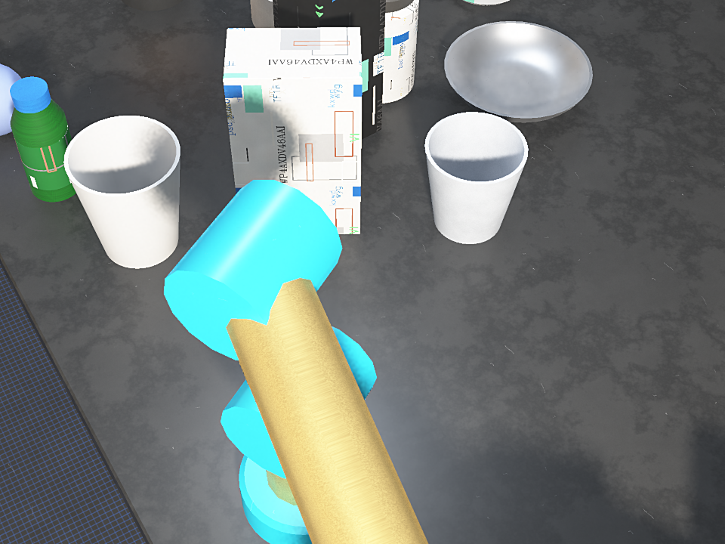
What would you say the width of the bottle at (41, 139) is (centimeters)? Digits only.
Answer:
4.4
Estimate the actual length of the cup at (473, 159). Measure in centimeters. Digits only.
Answer:
10.8
For the cup at (473, 159), is its width over 17 centimeters?
Answer:
no
